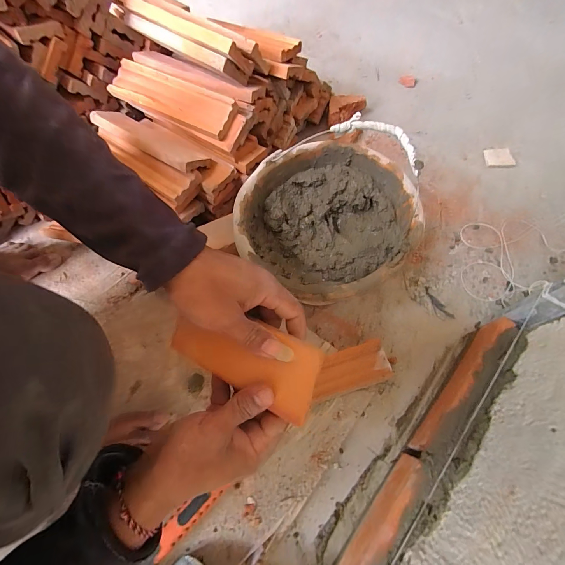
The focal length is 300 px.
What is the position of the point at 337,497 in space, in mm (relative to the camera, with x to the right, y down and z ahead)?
(74, 293, 407)

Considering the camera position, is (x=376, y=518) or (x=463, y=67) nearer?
(x=376, y=518)

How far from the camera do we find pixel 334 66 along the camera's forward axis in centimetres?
81.3

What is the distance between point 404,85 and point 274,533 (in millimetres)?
958

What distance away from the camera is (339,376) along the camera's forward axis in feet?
1.451

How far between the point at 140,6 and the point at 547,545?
2.561 feet

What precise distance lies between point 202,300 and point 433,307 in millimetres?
433

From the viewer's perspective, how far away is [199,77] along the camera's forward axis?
1.618 feet

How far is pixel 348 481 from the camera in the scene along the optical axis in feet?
1.356

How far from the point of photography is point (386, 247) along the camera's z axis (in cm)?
39.1

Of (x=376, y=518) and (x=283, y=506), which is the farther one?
(x=283, y=506)

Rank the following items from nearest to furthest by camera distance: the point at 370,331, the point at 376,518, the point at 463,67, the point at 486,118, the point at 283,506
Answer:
the point at 376,518 < the point at 283,506 < the point at 370,331 < the point at 486,118 < the point at 463,67

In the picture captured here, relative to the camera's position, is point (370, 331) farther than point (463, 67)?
No

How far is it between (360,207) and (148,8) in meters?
0.452

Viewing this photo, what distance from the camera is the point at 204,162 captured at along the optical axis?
485 millimetres

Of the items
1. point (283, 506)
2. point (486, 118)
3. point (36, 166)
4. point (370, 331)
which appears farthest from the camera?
point (486, 118)

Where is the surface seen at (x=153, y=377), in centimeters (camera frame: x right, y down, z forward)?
(-20.3, 14.9, 47.1)

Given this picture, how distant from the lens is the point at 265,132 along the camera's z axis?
0.569 metres

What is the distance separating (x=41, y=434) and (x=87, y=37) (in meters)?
0.617

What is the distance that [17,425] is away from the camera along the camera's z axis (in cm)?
13.1

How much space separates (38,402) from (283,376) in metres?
0.160

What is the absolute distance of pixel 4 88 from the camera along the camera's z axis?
0.581ft

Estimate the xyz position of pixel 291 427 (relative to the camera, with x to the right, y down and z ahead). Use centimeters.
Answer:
(1.3, 21.0, 43.5)
